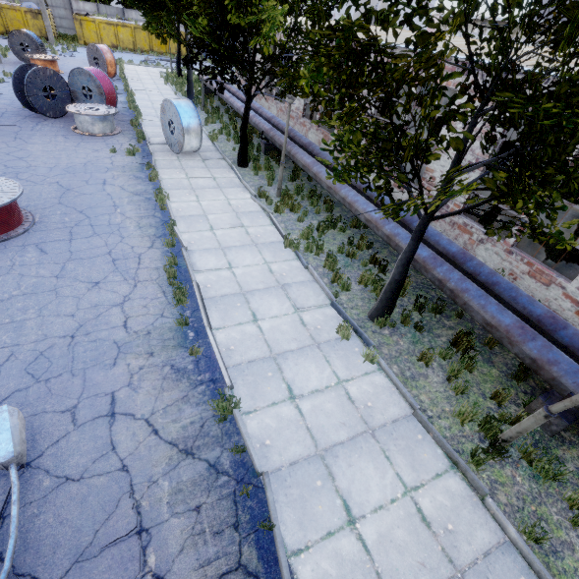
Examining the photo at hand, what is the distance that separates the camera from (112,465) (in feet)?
14.4

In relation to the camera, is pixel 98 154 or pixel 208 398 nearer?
pixel 208 398

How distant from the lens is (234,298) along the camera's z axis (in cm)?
741

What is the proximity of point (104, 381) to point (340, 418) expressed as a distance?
4.09m

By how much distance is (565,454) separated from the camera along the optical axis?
5522mm

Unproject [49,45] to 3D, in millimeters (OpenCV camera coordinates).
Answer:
(-23430, -23793, 31024)

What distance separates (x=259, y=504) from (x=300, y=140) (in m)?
14.1

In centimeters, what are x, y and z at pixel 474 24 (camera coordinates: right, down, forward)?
(251, -360, 432)

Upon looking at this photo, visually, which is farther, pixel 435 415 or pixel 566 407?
pixel 435 415

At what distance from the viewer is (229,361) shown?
603 centimetres

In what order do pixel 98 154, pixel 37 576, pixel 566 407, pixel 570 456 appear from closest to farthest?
1. pixel 37 576
2. pixel 566 407
3. pixel 570 456
4. pixel 98 154

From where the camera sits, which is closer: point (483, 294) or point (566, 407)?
point (566, 407)

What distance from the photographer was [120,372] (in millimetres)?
5525

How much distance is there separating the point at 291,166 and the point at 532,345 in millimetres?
12295

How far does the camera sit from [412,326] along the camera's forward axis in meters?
7.53

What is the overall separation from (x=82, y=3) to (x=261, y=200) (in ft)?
159

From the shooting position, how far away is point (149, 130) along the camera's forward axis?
16.2 m

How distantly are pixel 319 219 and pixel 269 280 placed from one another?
162 inches

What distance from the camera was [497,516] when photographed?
4.51 metres

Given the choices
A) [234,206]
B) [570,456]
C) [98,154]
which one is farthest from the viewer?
[98,154]

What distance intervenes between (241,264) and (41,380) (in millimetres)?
4832

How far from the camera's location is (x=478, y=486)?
479 centimetres

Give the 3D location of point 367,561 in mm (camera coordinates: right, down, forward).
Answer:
(991, 3481, 3971)
